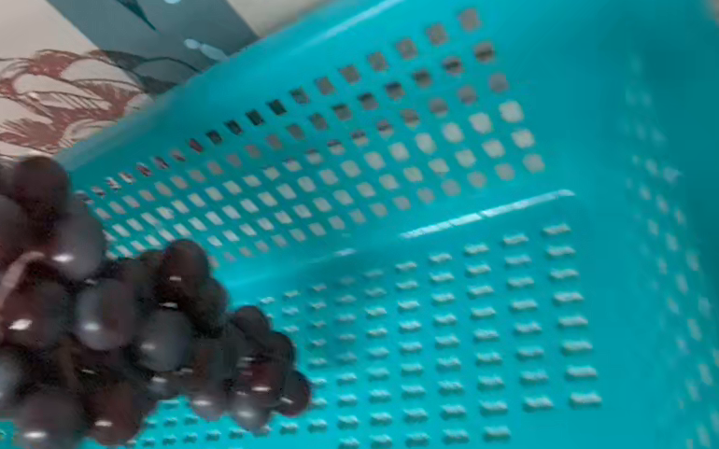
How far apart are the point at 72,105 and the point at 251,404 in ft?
0.85

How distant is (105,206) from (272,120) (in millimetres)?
105

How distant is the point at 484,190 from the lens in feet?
0.92

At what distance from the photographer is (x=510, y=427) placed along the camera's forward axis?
9.79 inches

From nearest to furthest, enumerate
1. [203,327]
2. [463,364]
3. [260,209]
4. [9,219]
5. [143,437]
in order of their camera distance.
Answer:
[9,219] < [203,327] < [463,364] < [260,209] < [143,437]

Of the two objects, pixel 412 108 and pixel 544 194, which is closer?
pixel 412 108

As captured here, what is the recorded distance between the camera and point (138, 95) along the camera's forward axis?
0.39 meters

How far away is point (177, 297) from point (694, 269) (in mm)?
141

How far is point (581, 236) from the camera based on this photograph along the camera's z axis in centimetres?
26.8

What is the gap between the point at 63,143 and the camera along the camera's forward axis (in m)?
0.42

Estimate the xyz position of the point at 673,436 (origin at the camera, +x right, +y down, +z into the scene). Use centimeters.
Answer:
(8.6, 5.8, 20.4)

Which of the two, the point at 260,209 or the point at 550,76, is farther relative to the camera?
the point at 260,209

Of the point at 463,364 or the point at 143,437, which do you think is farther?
the point at 143,437

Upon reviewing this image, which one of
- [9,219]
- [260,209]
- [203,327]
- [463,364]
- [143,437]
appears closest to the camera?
[9,219]

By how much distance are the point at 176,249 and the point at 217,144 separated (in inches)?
2.64

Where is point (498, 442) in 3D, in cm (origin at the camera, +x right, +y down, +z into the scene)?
(4.8, 7.6, 24.9)

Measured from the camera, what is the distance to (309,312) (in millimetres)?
308

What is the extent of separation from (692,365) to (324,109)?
0.14 m

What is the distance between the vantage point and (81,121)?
0.41 meters

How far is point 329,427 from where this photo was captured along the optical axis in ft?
0.92

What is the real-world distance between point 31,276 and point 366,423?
0.520 ft

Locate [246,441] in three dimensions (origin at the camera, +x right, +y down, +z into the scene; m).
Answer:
(-0.055, 0.099, 0.296)

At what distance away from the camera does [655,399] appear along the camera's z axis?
0.22 metres
